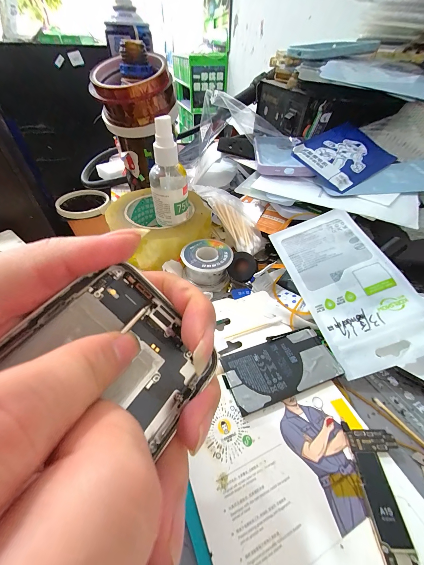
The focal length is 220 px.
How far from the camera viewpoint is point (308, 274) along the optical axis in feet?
0.696

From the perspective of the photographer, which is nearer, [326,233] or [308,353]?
[308,353]

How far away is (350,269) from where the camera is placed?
0.662 feet

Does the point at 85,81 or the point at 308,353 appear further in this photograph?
the point at 85,81

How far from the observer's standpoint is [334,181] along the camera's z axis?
0.847 ft

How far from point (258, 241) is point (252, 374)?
5.90 inches

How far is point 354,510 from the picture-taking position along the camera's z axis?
127 mm

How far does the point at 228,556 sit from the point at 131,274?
0.486 ft

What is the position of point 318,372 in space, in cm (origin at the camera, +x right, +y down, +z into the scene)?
(8.2, 6.9, 17.3)

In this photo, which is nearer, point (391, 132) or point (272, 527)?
point (272, 527)

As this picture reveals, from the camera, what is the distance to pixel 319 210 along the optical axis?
0.244 m

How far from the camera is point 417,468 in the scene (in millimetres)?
144

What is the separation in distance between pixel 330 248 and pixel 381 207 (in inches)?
3.02

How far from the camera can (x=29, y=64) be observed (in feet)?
3.186

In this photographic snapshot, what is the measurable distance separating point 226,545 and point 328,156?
361 millimetres

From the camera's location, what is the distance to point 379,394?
0.176m

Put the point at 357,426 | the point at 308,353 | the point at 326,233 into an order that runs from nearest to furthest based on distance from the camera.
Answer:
the point at 357,426 < the point at 308,353 < the point at 326,233

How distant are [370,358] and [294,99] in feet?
1.373

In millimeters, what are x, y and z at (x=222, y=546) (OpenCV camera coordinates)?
(5, 135, 114)

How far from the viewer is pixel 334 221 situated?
230 mm

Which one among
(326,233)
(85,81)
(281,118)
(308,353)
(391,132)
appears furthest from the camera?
(85,81)

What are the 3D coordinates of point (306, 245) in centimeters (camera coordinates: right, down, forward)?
(9.6, -3.7, 22.8)

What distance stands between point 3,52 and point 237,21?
103.9 centimetres
